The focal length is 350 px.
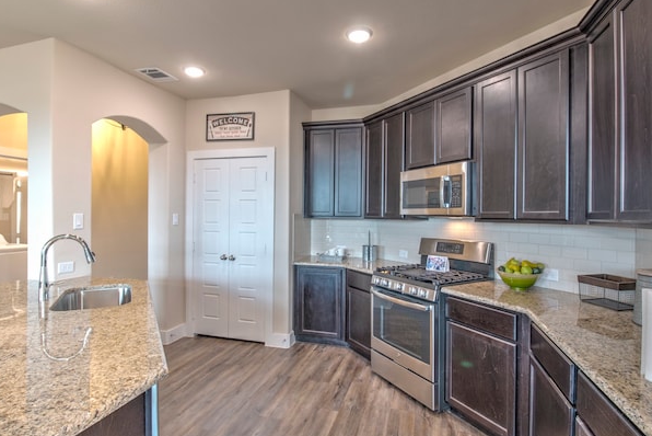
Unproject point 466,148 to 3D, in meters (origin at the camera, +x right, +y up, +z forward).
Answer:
(1.07, 0.53, 2.73)

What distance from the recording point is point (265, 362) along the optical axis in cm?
344

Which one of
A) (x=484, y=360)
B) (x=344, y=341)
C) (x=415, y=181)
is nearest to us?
(x=484, y=360)

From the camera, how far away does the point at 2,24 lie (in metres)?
2.45

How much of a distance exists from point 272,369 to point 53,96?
2857 mm

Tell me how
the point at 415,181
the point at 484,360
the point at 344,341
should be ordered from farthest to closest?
1. the point at 344,341
2. the point at 415,181
3. the point at 484,360

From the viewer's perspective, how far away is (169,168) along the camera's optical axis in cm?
389

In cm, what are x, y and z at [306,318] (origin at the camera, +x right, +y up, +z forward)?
(-21, -111, 392)

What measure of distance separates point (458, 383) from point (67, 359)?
2.29 metres

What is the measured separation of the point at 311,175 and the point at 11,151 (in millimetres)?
3994

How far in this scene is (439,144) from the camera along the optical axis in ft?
9.78

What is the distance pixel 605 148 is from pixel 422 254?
1902 mm

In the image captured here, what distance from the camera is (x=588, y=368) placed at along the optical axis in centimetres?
126

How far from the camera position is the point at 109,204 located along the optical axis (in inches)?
184

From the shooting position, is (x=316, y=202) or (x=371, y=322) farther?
(x=316, y=202)

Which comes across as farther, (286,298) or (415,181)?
(286,298)

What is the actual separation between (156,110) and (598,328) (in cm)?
401

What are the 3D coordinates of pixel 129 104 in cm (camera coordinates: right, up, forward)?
(-187, 108, 335)

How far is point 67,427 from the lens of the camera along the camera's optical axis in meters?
0.81

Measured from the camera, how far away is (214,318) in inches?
159

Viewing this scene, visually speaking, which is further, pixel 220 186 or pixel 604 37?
pixel 220 186

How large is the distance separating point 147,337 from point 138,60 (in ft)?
8.60

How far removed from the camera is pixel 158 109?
3706 millimetres
